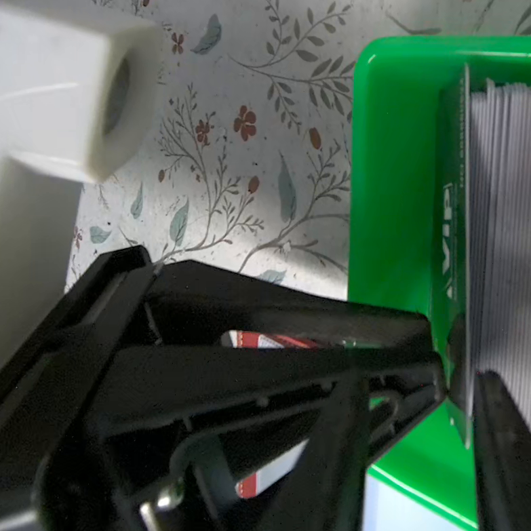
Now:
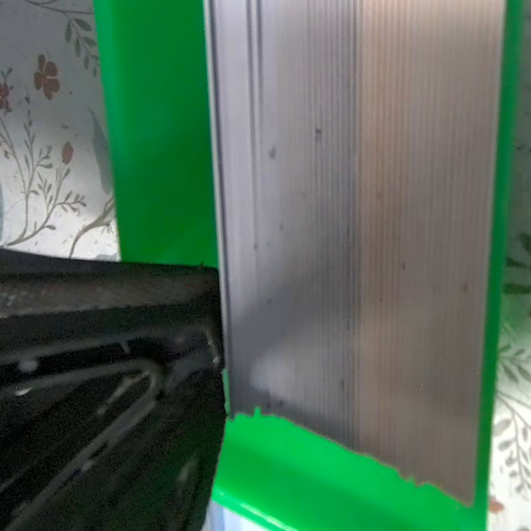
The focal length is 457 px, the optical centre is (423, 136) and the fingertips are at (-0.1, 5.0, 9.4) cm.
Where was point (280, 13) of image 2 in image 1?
[523, 132]
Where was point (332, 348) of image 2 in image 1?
out of view
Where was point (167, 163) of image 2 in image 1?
[391, 223]
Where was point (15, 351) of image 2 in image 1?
[323, 376]
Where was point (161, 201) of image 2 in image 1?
[383, 251]
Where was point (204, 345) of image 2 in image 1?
[431, 384]
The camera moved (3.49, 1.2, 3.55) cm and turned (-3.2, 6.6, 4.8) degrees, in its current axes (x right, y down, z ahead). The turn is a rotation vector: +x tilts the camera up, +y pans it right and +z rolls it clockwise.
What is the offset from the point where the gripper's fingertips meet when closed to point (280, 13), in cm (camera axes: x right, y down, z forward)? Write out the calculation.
Same point in image 1: (523, 132)
Lens distortion: small
Without the rotation = (523, 132) rotated by (3.2, -6.6, -4.8) degrees = (467, 101)
Parallax in x = 467 − 280 = 187 px
Pixels from centre = 467 − 423 = 44 px
Depth = (focal length × move right − pixels from centre × move ahead) ÷ parallax = (457 × 3.49 − 44 × 3.55) ÷ 187 = (1594.93 − 156.2) ÷ 187 = 1438.73 ÷ 187 = 7.7 cm
Right of the camera ≈ -2.4 cm
Down from the camera ≈ -1.9 cm
From the fingertips = (right, down, depth) − fingertips = (-2.4, -1.9, 7.7) − (-0.1, 5.0, 9.4) = (-2.3, -6.9, -1.7) cm
Between the fingers? no
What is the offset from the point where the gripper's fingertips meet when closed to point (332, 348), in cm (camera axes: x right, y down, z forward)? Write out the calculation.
Same point in image 1: out of view, so can't triangulate
Estimated depth ≈ 8.2 cm
Right of the camera ≈ -1.6 cm
Down from the camera ≈ 3.6 cm
From the fingertips = (right, down, depth) − fingertips = (-1.6, 3.6, 8.2) − (-0.1, 5.0, 9.4) = (-1.5, -1.4, -1.2) cm
Between the fingers? no
